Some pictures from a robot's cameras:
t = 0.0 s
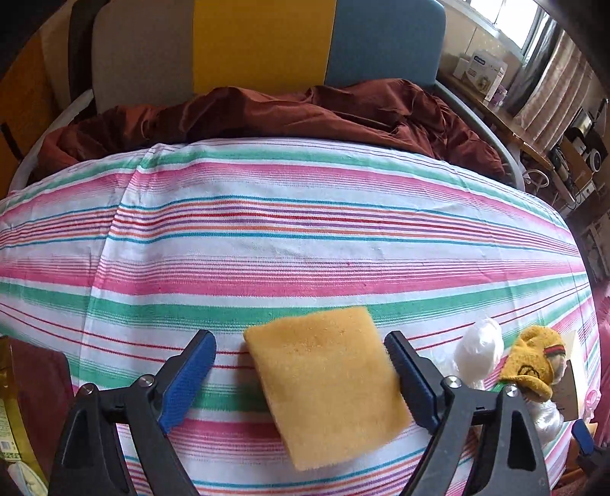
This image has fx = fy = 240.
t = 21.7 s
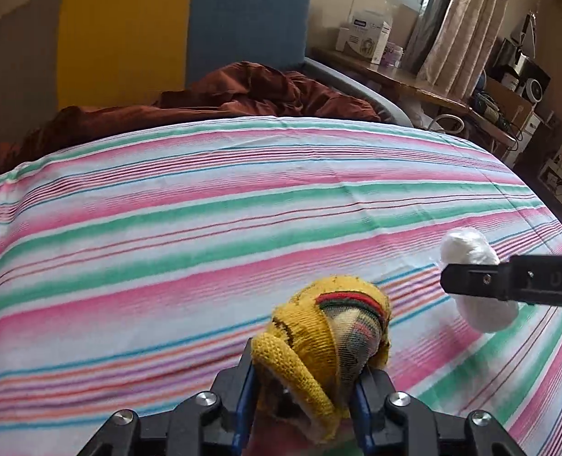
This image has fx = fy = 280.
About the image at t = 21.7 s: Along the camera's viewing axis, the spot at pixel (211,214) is 20 cm out.
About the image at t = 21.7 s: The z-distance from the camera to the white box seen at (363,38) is 94 cm.
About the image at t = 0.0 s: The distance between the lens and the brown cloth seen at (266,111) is 19 cm.
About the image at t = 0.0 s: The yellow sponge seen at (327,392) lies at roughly 8 cm from the camera.
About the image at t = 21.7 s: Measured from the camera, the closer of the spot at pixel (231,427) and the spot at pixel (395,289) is the spot at pixel (231,427).
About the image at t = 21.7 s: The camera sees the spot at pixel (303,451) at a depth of 10 cm.
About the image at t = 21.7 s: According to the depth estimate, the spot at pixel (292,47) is 76 cm from the camera.
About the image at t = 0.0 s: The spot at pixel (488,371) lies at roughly 10 cm from the camera.
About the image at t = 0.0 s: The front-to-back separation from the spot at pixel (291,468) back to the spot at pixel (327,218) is 7 cm.
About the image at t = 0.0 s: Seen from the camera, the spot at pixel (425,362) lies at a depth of 8 cm.
